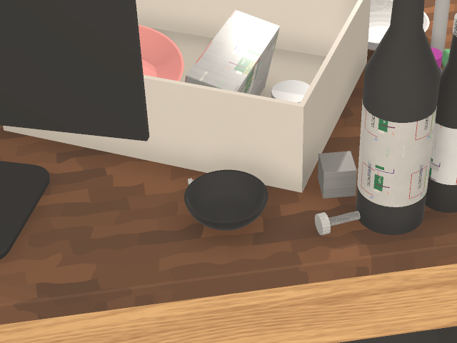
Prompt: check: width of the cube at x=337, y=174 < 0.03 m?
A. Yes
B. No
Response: B

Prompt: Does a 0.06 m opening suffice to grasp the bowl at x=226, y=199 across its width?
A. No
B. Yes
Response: A

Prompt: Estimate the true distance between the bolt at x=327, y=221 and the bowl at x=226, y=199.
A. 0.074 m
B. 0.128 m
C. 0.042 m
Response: B

